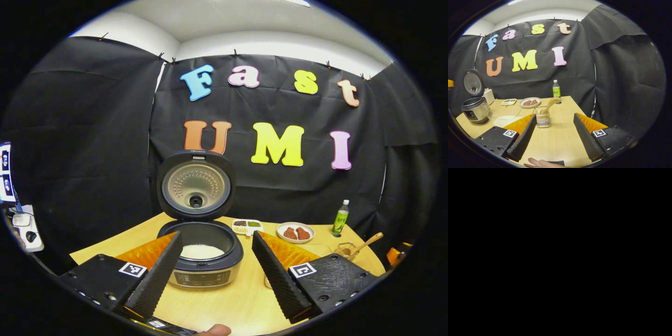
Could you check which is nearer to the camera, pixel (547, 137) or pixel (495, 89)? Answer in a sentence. It's pixel (547, 137).
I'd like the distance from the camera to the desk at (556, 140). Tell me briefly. Roughly 9.0 in.
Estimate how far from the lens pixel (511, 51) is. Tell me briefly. Estimated at 32.6 in.
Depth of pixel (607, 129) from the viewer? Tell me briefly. Around 2.5 in.
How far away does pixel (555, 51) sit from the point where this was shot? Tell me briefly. Estimated at 36.5 in.
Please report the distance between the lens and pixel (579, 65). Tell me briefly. 38.3 in from the camera.
